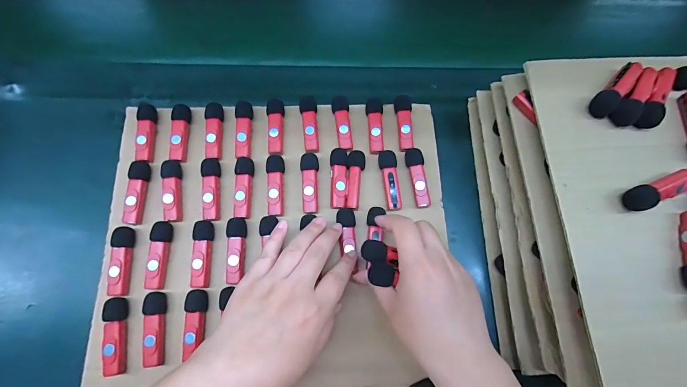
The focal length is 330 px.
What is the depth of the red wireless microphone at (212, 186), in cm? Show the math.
Opposite edges: (210, 158), (210, 220)
Real size across the line of sight ≈ 6.5 cm
Size in the image = 220 - 158 = 62 px
Distance = focal length × real size / size in the image = 330 × 6.5 / 62 = 34.6 cm
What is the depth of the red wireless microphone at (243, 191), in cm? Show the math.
Opposite edges: (245, 157), (239, 217)
Real size across the line of sight ≈ 6.5 cm
Size in the image = √((245 - 239)² + (217 - 157)²) = 60 px
Distance = focal length × real size / size in the image = 330 × 6.5 / 60 = 35.8 cm
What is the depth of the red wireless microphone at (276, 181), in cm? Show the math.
Opposite edges: (275, 154), (275, 216)
Real size across the line of sight ≈ 6.5 cm
Size in the image = 216 - 154 = 62 px
Distance = focal length × real size / size in the image = 330 × 6.5 / 62 = 34.6 cm
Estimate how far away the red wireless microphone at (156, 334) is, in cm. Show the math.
Opposite edges: (156, 291), (152, 367)
Real size across the line of sight ≈ 7.1 cm
Size in the image = √((156 - 152)² + (367 - 291)²) = 76 px
Distance = focal length × real size / size in the image = 330 × 7.1 / 76 = 30.8 cm
